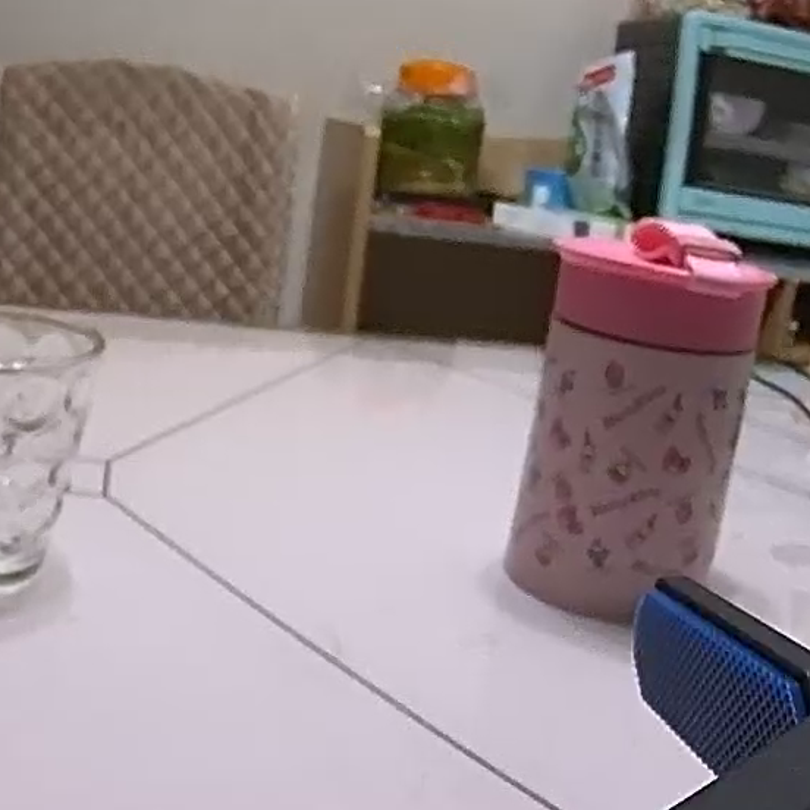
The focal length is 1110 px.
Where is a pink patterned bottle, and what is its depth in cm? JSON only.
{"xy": [633, 465], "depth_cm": 39.3}
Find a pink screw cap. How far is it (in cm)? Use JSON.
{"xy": [665, 275], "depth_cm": 37.9}
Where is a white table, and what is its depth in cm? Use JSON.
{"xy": [354, 524], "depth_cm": 48.5}
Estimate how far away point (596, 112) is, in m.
1.447
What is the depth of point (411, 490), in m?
0.534
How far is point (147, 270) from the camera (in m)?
1.466
